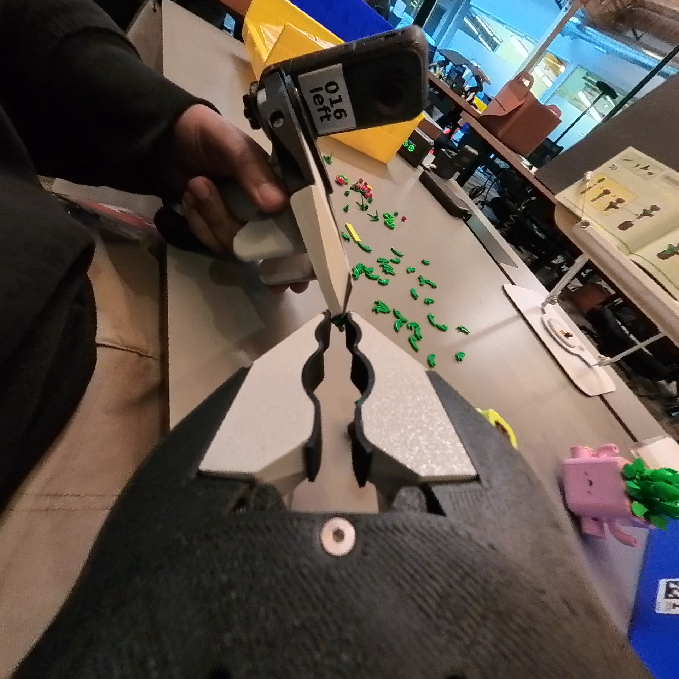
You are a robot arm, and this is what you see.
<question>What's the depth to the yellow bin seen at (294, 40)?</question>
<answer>39.1 centimeters or so.</answer>
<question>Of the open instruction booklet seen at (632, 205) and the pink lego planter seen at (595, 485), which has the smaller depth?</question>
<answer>Pretty sure it's the pink lego planter.</answer>
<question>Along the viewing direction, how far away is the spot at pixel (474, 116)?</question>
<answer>The spot at pixel (474, 116) sits about 207.5 centimeters away.</answer>
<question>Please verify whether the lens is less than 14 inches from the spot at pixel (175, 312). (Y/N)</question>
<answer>Y</answer>
